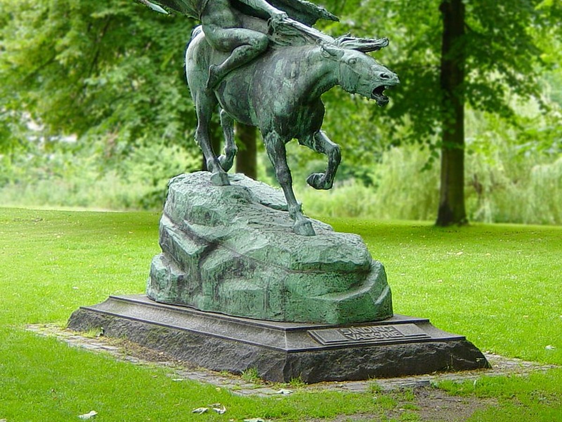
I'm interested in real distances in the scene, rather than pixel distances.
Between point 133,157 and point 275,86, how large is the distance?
25995mm

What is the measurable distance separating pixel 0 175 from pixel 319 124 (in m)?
30.9

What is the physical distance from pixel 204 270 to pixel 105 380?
160 centimetres

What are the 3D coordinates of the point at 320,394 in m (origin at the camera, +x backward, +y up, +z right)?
(-7.02, -1.36, 0.29)

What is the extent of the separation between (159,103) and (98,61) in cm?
266

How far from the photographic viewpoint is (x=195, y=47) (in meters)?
9.56

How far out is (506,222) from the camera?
84.8 feet

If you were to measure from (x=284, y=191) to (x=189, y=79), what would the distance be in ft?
5.97

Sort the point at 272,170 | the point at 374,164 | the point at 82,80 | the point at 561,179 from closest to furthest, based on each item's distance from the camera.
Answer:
the point at 82,80, the point at 561,179, the point at 374,164, the point at 272,170

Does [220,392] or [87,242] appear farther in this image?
[87,242]

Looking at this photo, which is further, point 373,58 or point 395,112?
point 395,112

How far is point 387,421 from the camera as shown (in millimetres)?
6332

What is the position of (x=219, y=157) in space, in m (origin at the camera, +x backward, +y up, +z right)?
(-10.09, 0.57, -0.66)

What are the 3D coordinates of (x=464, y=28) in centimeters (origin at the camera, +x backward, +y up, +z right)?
(-2130, 412, 414)

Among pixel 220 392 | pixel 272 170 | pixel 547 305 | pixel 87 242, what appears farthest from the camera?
pixel 272 170

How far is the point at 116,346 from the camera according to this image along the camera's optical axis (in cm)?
895

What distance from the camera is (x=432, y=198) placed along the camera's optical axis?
2659 cm

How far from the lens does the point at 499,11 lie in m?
20.9

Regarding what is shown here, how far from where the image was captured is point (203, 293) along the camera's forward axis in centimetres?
870

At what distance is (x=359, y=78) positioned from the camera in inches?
316

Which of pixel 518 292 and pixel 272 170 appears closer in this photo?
pixel 518 292

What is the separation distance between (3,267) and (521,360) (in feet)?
29.0

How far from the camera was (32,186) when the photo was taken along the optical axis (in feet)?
120
